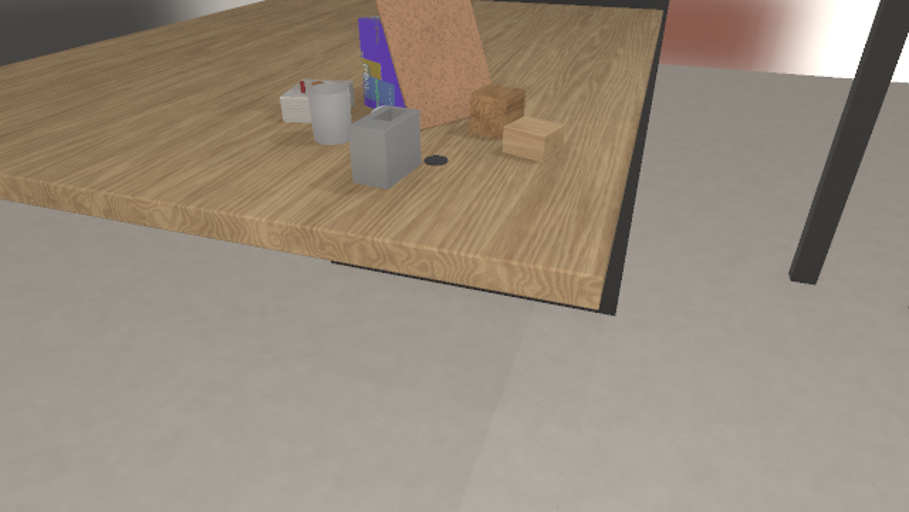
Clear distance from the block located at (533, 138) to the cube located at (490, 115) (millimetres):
17
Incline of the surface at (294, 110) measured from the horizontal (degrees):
90
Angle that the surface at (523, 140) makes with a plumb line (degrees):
1
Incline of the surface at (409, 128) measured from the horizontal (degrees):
90
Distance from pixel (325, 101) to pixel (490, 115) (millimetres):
178
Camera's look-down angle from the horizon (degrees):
31
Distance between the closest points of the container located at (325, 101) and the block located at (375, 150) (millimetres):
67
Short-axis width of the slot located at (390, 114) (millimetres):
19
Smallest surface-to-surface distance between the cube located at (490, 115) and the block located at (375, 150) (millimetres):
105
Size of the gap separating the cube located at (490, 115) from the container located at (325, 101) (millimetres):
131
